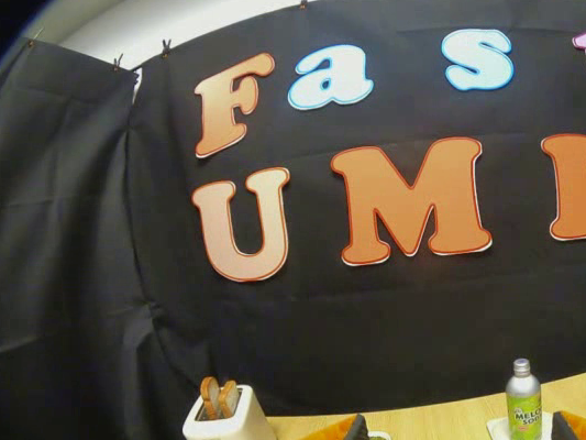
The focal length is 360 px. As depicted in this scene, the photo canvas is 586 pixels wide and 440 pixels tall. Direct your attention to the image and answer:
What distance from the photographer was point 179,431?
92.5 cm

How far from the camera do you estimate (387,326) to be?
2.604 ft

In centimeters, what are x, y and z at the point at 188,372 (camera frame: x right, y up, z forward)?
(-36.7, -48.6, 99.6)

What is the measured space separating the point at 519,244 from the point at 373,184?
1.279ft

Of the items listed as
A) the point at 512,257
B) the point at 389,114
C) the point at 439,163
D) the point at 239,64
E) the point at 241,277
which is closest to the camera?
the point at 512,257

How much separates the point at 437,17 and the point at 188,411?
5.021 feet

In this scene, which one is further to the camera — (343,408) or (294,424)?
(343,408)

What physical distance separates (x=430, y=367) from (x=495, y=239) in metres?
0.40

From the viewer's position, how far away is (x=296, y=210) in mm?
908

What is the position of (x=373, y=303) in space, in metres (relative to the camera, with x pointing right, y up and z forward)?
(0.184, -0.223, 0.811)

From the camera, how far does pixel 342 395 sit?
81.9 cm

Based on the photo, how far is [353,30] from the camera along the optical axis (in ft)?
3.12

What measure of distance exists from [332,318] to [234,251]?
12.96 inches

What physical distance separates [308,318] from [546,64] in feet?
3.36

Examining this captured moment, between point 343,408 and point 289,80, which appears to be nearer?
point 343,408

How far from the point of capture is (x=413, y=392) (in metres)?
0.75

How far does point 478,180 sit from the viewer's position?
2.518 ft

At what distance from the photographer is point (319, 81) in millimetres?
949

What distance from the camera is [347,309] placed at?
32.74 inches

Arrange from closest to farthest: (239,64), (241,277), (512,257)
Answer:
1. (512,257)
2. (241,277)
3. (239,64)

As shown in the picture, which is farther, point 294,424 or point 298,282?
point 298,282

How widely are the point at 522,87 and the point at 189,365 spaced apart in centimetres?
130.3

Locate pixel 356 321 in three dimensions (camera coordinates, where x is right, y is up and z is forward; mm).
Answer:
(144, -276, 821)
